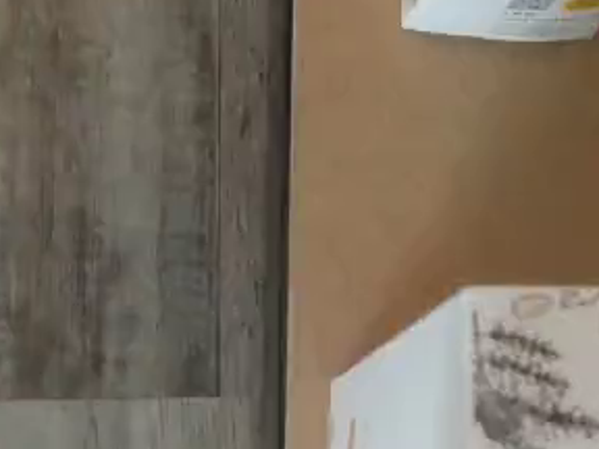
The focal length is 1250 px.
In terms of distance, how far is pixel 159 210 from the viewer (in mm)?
424

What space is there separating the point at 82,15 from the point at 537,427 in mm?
310

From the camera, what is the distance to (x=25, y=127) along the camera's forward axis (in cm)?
42.6

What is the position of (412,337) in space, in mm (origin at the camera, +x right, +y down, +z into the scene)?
(19, 19, 209)

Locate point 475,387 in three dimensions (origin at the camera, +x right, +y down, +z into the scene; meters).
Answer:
(0.023, 0.021, 0.164)

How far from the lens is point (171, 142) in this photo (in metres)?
0.430

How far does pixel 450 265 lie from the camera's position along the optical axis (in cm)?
35.3

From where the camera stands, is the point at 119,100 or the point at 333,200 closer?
the point at 333,200

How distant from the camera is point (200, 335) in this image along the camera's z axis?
0.417 meters

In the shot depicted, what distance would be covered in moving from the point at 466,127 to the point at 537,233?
37mm

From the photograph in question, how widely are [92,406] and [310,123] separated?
0.403ft

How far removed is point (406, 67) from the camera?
364mm

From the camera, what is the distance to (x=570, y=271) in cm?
35.5

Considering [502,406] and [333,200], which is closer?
[502,406]

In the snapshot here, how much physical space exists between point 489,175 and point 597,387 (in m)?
0.200

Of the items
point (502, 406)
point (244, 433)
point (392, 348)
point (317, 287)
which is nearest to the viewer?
point (502, 406)

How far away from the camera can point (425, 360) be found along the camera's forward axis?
0.195 metres

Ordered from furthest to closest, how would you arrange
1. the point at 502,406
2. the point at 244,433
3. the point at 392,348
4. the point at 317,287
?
the point at 244,433 > the point at 317,287 > the point at 392,348 > the point at 502,406

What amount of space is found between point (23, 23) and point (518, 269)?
0.193 meters

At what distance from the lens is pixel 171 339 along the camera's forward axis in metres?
0.416

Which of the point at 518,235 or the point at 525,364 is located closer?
the point at 525,364

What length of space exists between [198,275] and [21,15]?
108 millimetres

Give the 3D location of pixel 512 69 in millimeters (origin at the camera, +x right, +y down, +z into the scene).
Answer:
(63, -46, 366)
